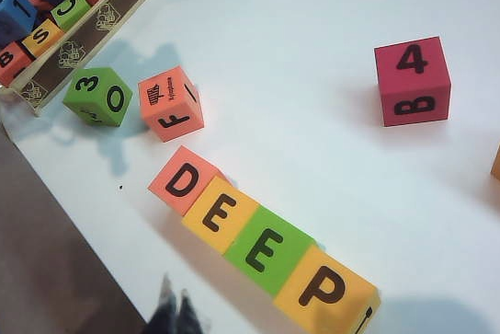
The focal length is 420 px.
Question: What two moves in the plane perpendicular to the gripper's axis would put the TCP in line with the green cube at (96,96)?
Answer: left: 132 mm / down: 120 mm

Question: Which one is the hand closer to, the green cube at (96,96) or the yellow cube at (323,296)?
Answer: yellow cube

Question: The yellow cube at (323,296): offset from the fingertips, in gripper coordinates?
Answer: right: 78 mm / down: 152 mm / forward: 123 mm

